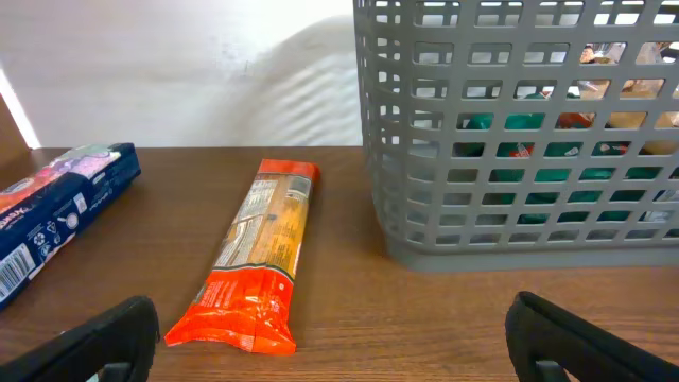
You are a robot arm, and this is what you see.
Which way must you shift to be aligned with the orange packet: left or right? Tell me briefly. My answer: left.
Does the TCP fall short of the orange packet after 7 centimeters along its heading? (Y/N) Y
